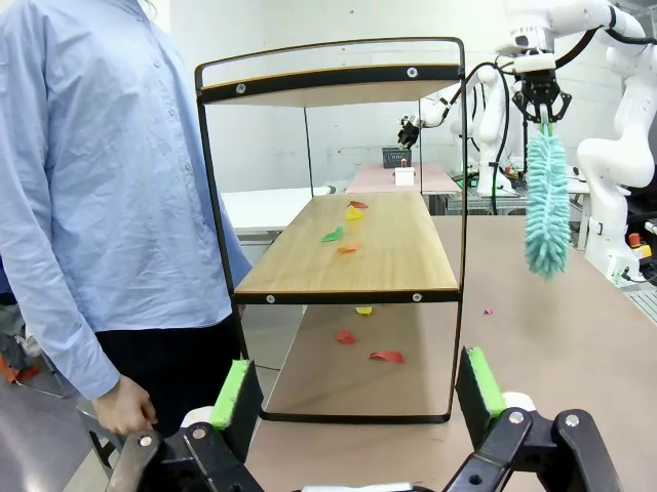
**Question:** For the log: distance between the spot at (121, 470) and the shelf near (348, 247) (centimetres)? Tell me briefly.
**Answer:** Around 34.8 centimetres, point to point.

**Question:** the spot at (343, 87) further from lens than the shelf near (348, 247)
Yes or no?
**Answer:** no

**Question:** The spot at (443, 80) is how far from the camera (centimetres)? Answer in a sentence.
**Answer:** Its depth is about 23.4 centimetres.

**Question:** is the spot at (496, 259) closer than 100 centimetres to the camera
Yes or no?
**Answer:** yes

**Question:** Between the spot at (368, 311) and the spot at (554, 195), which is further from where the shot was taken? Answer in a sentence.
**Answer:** The farther one is the spot at (368, 311).

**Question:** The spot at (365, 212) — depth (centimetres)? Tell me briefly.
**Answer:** Somewhere near 52.6 centimetres.

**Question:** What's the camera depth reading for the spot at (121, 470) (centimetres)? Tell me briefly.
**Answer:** 7.2 centimetres, roughly.

